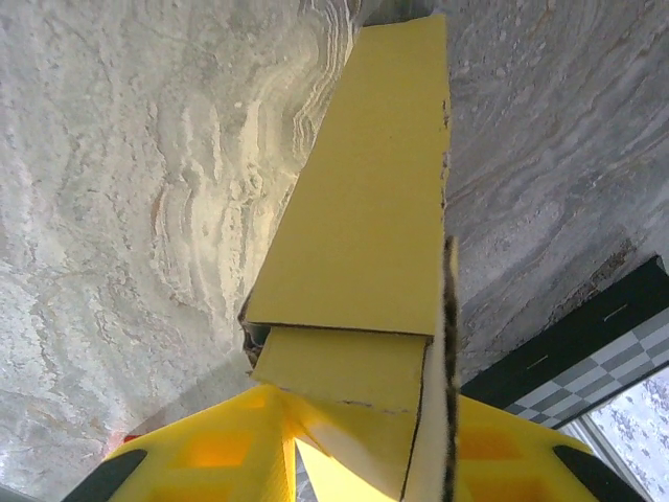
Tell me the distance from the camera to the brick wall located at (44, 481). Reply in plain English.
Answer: I don't see the brick wall anywhere in the frame.
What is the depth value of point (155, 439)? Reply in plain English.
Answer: It's roughly 67mm from the lens.
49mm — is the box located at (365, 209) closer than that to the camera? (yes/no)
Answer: No
